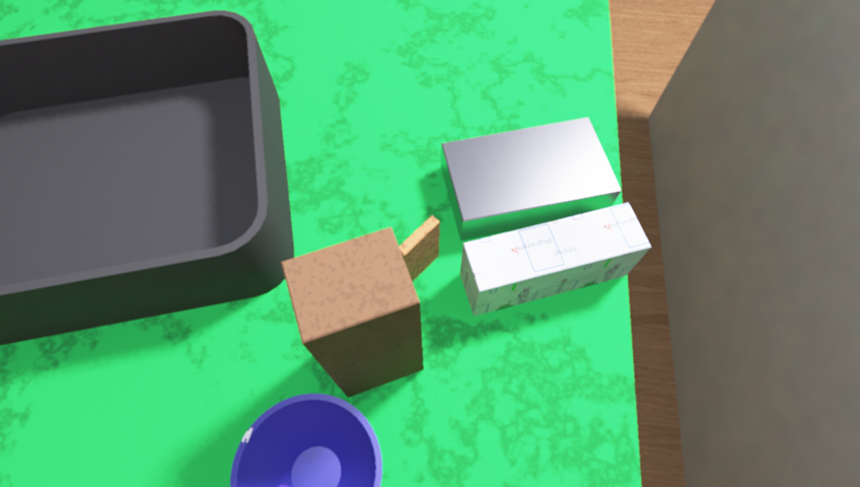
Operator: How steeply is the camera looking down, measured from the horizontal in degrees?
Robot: 64
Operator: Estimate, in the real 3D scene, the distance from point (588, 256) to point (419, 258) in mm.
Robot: 112
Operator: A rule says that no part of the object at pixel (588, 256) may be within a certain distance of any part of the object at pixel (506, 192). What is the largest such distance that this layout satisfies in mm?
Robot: 19
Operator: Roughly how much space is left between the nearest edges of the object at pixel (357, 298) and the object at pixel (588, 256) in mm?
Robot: 46
